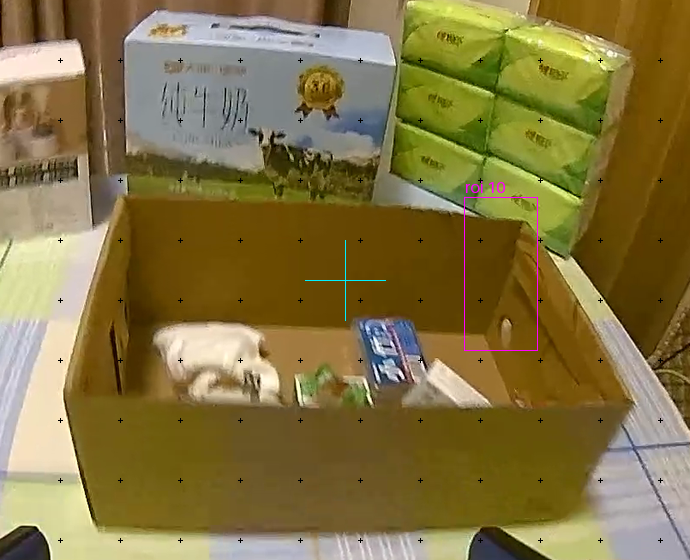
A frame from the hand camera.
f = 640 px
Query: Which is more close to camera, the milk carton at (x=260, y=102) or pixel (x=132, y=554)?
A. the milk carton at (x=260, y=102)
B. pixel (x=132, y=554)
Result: B
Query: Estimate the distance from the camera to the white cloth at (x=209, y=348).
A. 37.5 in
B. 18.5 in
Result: B
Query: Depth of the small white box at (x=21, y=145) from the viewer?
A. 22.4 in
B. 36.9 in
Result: A
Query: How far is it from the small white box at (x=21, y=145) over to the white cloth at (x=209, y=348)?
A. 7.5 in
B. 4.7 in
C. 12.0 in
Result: C
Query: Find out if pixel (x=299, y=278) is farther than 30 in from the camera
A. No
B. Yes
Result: A
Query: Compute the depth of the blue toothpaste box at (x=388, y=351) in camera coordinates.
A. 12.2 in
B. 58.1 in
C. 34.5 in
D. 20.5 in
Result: D
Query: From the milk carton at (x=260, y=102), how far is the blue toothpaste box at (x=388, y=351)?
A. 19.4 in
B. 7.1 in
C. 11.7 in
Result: C
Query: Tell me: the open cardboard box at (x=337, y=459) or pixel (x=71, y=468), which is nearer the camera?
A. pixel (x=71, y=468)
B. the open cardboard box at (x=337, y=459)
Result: B
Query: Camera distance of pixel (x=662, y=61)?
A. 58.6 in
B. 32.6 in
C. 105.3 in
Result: B
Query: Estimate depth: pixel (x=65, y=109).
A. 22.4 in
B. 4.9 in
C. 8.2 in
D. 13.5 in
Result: A
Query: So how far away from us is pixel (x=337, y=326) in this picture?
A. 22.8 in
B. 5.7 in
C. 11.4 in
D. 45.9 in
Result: A
